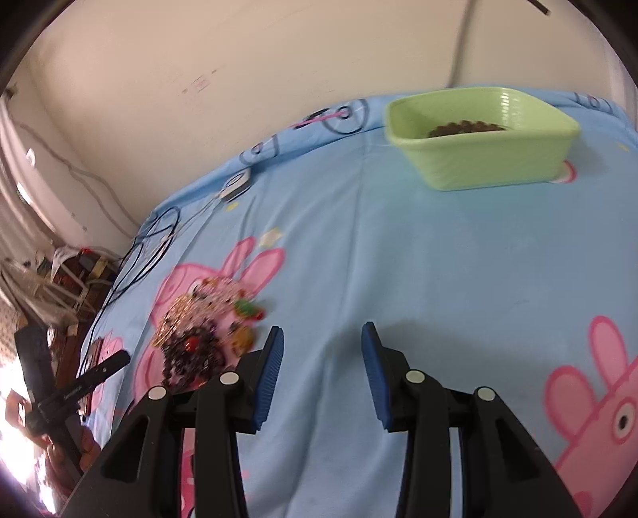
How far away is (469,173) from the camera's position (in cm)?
14.7

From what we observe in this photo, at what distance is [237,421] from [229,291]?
6.34 inches

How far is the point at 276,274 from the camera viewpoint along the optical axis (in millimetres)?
197

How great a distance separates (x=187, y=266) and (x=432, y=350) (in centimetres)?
30.2

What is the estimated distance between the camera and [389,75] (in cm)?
25.6

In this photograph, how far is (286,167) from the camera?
1.127 ft

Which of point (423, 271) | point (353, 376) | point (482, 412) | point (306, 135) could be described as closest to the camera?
point (482, 412)

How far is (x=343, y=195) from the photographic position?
22.6 cm

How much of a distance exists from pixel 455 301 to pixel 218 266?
0.228m

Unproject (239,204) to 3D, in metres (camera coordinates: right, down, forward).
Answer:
(-0.119, -0.099, 0.334)

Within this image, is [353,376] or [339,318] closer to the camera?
[353,376]

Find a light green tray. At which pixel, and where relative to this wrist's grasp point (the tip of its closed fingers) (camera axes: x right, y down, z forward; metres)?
[483,136], offset (0.103, -0.124, -0.016)

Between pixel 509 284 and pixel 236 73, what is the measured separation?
445 millimetres

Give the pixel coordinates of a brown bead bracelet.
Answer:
(465, 128)

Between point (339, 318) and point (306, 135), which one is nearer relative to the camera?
point (339, 318)

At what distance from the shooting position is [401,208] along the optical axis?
183 millimetres

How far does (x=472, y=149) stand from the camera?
12.6 centimetres

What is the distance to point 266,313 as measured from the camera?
0.572ft

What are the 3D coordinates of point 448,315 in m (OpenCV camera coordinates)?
(0.067, 0.023, 0.116)
